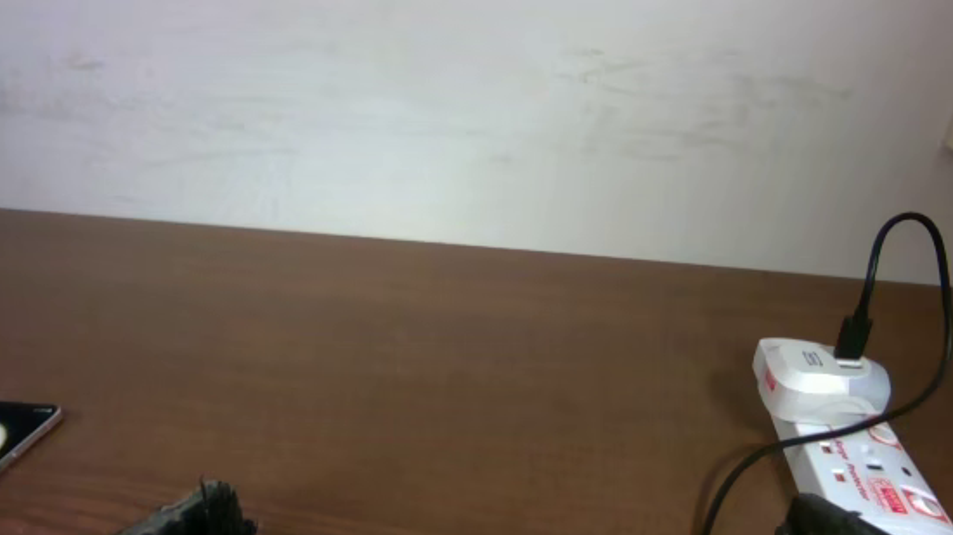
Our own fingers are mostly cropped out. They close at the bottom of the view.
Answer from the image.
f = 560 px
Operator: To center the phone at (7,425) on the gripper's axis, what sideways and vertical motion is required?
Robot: You'd move 32.0cm left and 14.0cm down.
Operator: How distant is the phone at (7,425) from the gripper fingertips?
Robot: The phone at (7,425) is 40.9cm away.
